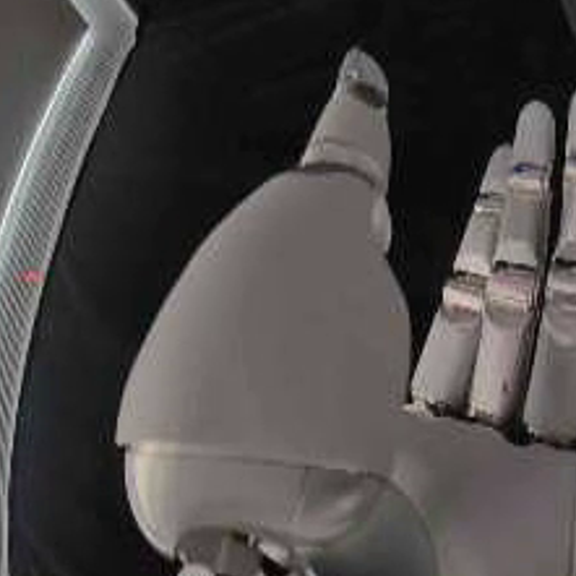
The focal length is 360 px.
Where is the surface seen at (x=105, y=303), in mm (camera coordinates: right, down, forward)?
(-648, 62, 1221)

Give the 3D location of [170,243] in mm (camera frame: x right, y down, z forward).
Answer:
(-372, -101, 1118)

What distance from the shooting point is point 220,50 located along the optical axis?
1.207 m

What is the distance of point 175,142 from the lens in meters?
1.206

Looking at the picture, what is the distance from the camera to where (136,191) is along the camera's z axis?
125.3 cm

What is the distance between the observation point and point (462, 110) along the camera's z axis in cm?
74.8

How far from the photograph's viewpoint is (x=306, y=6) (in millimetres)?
1057

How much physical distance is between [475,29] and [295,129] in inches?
22.12

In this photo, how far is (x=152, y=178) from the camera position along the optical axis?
1.225 meters

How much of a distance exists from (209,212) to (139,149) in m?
0.478

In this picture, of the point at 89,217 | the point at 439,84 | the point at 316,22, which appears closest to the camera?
the point at 439,84

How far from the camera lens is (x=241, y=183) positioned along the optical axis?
1.025 m

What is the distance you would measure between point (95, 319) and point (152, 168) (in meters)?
0.474

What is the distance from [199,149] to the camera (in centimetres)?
114.0

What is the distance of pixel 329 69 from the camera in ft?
3.149

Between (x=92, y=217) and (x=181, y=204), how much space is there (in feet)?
1.689

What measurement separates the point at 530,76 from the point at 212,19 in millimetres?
1197

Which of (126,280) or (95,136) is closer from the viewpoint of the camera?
(126,280)

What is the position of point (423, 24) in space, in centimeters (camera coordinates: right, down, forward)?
(36.1, -60.0, 83.6)

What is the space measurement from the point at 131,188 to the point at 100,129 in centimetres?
45.2

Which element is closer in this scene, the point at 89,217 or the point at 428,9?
the point at 428,9

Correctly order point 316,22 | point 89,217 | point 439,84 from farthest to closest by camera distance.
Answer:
point 89,217
point 316,22
point 439,84

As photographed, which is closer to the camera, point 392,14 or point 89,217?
point 392,14
